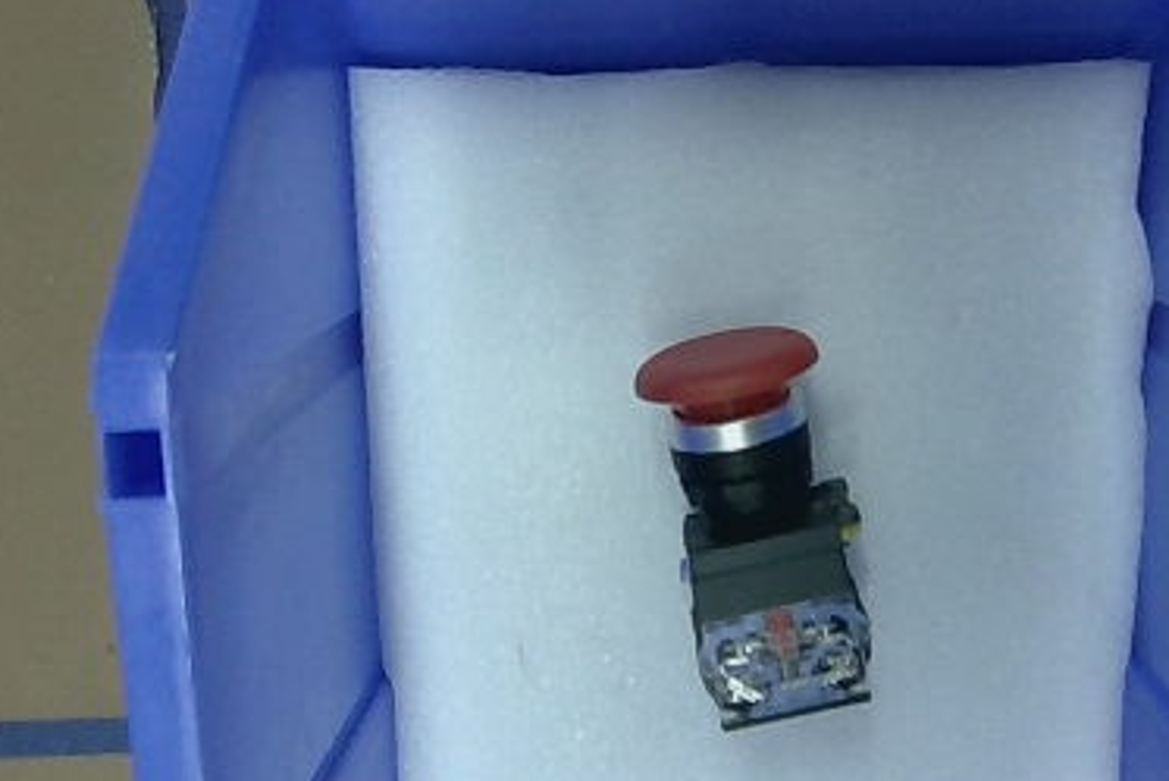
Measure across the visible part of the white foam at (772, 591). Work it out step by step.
Actual span ≈ 17.0 cm
Opposite edges: (385, 595), (1134, 589)
Span in pixels = √((1134 − 385)² + (595 − 589)²) = 749 px
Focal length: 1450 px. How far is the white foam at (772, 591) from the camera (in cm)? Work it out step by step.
Distance = focal length × actual span ÷ span in pixels = 1450 × 17.0 ÷ 749 = 32.9 cm
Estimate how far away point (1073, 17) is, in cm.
29.5
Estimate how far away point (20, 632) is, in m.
0.36
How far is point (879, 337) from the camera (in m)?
0.32
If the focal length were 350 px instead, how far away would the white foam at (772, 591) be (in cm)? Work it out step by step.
Distance = focal length × actual span ÷ span in pixels = 350 × 17.0 ÷ 749 = 7.9 cm
